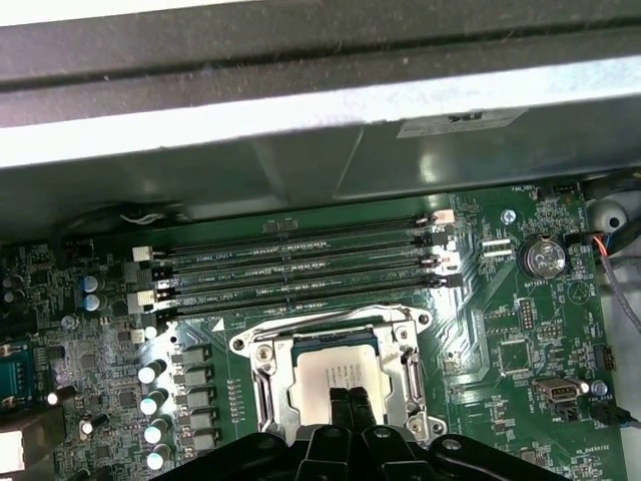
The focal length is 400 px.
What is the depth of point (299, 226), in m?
0.202
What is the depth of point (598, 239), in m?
0.189
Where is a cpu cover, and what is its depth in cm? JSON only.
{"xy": [262, 375], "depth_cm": 19.4}
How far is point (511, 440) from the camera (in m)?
0.202
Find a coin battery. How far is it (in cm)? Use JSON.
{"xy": [545, 256], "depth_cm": 20.1}
